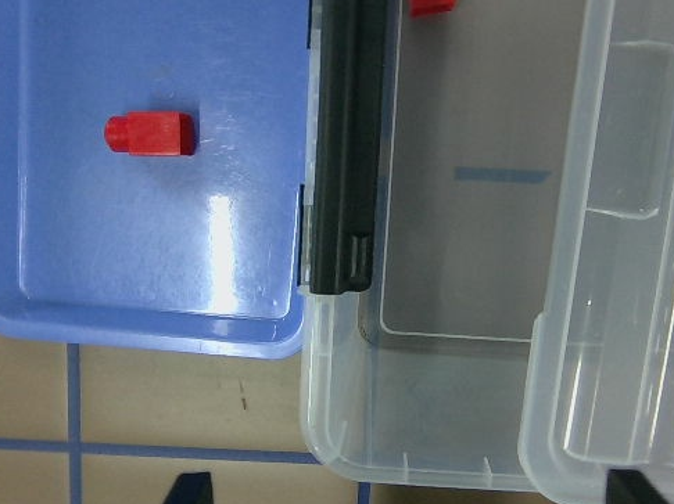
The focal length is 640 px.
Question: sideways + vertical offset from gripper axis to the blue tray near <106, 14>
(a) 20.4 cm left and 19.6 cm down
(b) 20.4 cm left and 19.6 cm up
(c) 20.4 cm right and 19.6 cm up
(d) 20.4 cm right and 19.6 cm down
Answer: (b)

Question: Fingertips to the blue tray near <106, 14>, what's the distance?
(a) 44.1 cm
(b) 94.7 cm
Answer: (a)

